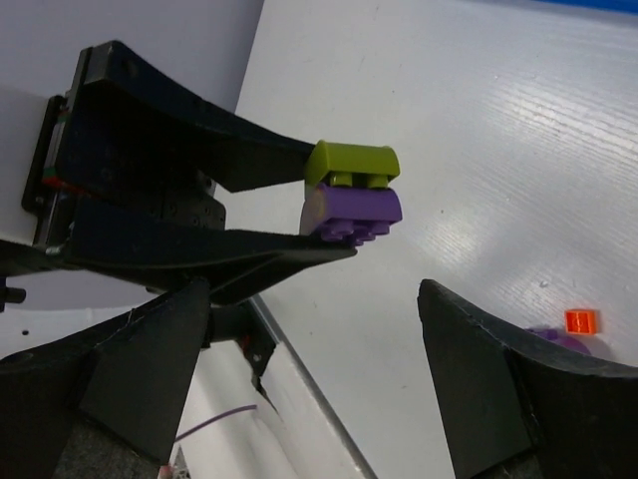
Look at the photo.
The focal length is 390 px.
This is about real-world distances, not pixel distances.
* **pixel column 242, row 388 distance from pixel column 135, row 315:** 25.0 in
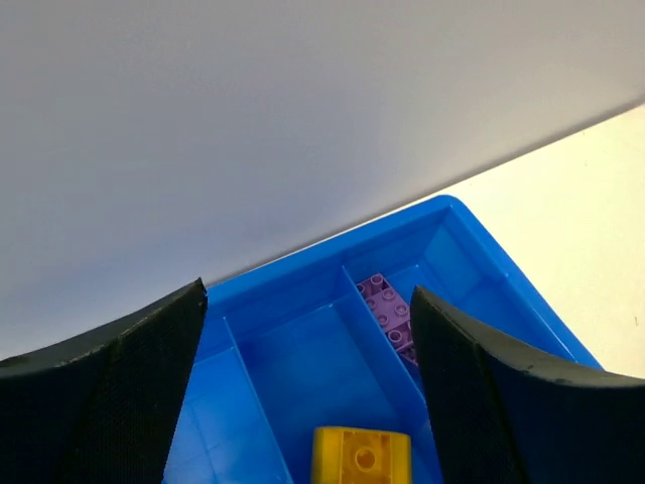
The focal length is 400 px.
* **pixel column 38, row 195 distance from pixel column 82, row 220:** 1.0 in
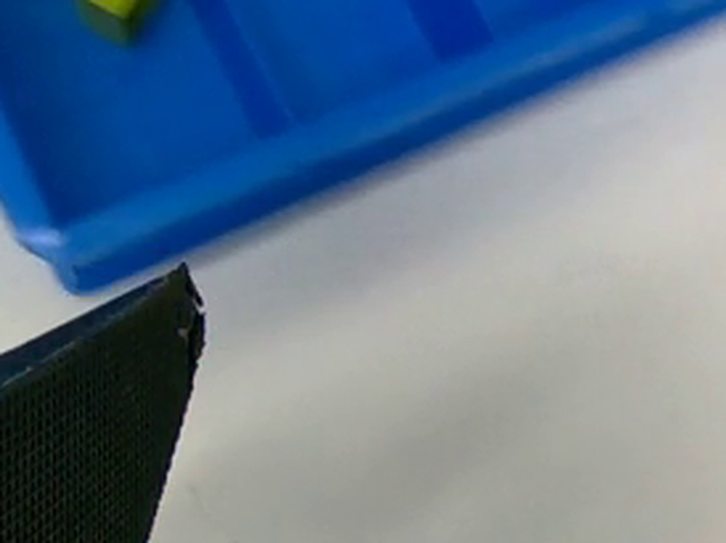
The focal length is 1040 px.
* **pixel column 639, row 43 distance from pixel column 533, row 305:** 5.1 in
